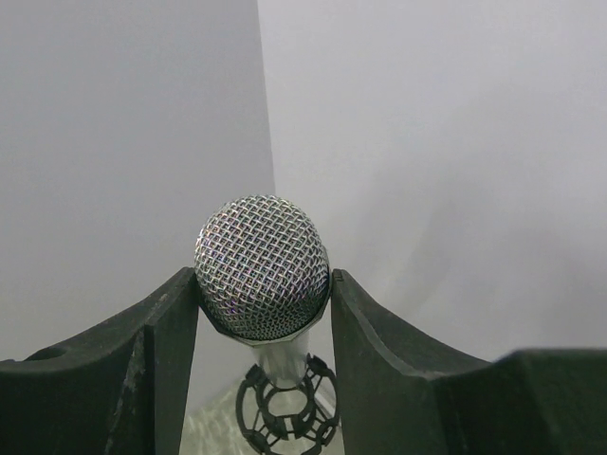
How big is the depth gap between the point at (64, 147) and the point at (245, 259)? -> 19.5 centimeters.
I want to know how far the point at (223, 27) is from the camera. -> 35.5 centimeters.
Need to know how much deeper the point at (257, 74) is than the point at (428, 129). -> 11.9 centimeters.
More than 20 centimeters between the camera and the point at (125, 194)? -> Yep.
